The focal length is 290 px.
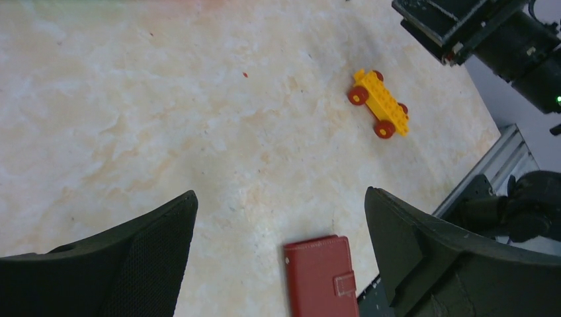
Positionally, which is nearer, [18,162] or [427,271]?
[427,271]

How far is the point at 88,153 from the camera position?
10.13 inches

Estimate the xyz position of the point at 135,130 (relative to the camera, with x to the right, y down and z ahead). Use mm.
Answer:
(-147, -28, 280)

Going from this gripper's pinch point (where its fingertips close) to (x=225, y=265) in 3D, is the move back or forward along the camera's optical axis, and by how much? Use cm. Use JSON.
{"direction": "forward", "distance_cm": 14.2}

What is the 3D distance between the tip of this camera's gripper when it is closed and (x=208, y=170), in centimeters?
17.5

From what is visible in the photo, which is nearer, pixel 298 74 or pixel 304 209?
pixel 304 209

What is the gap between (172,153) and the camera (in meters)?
0.291

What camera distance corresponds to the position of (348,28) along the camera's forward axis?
0.457 meters

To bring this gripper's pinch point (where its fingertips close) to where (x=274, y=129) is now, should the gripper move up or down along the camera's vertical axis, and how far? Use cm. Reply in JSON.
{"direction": "up", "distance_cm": 5.6}

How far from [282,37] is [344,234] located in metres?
0.277

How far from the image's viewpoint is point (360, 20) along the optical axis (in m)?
0.476

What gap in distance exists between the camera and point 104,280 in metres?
0.069

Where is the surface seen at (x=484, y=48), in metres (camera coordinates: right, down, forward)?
(0.218, -0.121, 0.310)

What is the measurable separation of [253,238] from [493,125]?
1.915ft

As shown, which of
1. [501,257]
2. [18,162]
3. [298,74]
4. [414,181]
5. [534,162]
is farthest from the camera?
[534,162]

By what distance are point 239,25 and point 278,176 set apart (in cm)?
19.9

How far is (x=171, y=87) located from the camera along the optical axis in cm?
30.5

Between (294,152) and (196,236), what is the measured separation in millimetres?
150

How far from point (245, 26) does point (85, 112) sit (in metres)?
0.213

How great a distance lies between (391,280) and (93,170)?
0.856ft

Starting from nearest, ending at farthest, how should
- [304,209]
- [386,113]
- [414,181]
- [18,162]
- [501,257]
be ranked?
1. [501,257]
2. [18,162]
3. [304,209]
4. [386,113]
5. [414,181]

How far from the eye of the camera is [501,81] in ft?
2.011

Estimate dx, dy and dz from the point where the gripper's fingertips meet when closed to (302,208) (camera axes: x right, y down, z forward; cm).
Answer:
(2.0, 4.1, 19.7)

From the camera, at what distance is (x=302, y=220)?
0.343m

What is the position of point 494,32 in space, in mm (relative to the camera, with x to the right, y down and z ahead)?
(220, -133, 297)

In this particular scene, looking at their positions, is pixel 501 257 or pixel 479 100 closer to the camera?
pixel 501 257

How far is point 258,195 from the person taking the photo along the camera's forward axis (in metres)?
0.324
